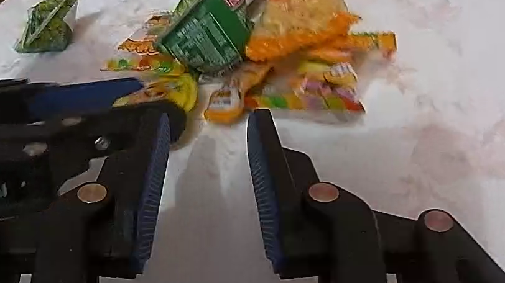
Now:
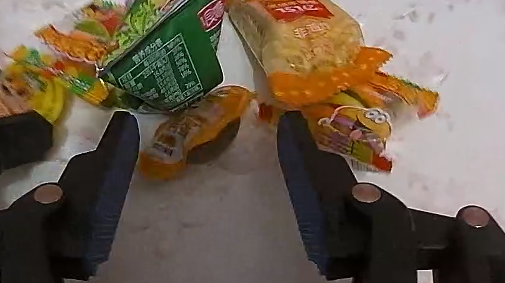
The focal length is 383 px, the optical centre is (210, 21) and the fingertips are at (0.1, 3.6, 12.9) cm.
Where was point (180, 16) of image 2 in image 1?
[209, 0]
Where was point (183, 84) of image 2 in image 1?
[221, 51]
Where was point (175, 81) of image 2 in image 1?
[214, 49]
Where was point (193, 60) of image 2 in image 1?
[225, 32]
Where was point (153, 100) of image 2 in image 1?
[201, 66]
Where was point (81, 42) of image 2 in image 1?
[152, 42]
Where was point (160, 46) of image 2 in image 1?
[196, 24]
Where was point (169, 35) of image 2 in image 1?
[202, 15]
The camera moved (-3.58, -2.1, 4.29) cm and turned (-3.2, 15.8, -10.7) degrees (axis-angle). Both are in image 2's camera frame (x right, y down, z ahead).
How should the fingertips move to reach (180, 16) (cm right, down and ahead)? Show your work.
Match in image 1: (209, 0)
Lens distortion: small
Corrected for the turn = (209, 0) rotated by (3.2, -15.8, 10.7) degrees = (107, -33)
Shift in x = 107 - 180 = -73 px
Pixels from centre = 107 - 210 = -103 px
Depth = (focal length * move right - pixels from centre * move ahead) / shift = (383 * (-3.58) - (-103) * 4.29) / (-73) = (-1371.14 - (-441.87)) / (-73) = -929.27 / (-73) = 12.7 cm
Right of the camera = (x - centre x) * depth / focal length = (180 - 210) * 12.7 / 383 = -1.0 cm
Down from the camera = (y - centre y) * depth / focal length = (16 - 21) * 12.7 / 383 = -0.2 cm
From the fingertips = (right, down, depth) - fingertips = (-1.0, -0.2, 12.7) - (0.1, 3.6, 12.9) = (-1.1, -3.8, -0.2) cm
Between the fingers? no
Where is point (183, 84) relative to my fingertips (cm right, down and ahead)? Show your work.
Match in image 1: (221, 51)
Lens distortion: small
Corrected for the turn = (221, 51) rotated by (3.2, -15.8, 10.7) degrees = (110, 22)
Shift in x = 110 - 183 = -73 px
Pixels from centre = 110 - 210 = -100 px
Depth = (focal length * move right - pixels from centre * move ahead) / shift = (383 * (-3.58) - (-100) * 4.29) / (-73) = (-1371.14 - (-429)) / (-73) = -942.14 / (-73) = 12.9 cm
Right of the camera = (x - centre x) * depth / focal length = (183 - 210) * 12.9 / 383 = -0.9 cm
Down from the camera = (y - centre y) * depth / focal length = (84 - 21) * 12.9 / 383 = 2.1 cm
From the fingertips = (right, down, depth) - fingertips = (-0.9, 2.1, 12.9) - (0.1, 3.6, 12.9) = (-1.0, -1.5, 0.0) cm
Between the fingers? maybe
